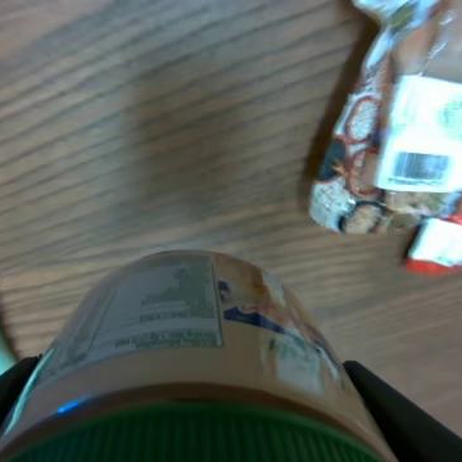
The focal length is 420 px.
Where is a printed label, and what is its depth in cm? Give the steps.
Location: (434, 143)
Endpoints: (424, 190), (445, 81)
Size in the image = √((445 - 424)² + (190 - 81)²) = 111 px
Real size ≈ 4.7 cm
Depth = focal length × real size / size in the image = 420 × 4.7 / 111 = 17.8 cm
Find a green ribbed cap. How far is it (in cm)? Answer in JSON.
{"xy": [189, 431], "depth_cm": 5.5}
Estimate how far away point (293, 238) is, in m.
0.23
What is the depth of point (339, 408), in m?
0.06
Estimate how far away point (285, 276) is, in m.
0.24
